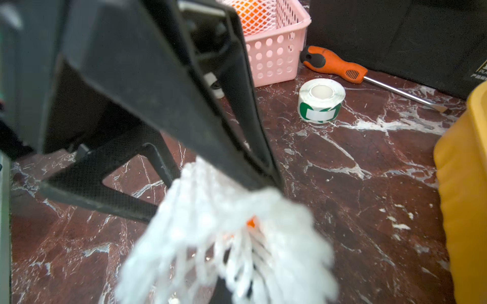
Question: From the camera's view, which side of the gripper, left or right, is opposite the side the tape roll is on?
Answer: Left.

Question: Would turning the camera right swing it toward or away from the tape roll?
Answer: Toward.

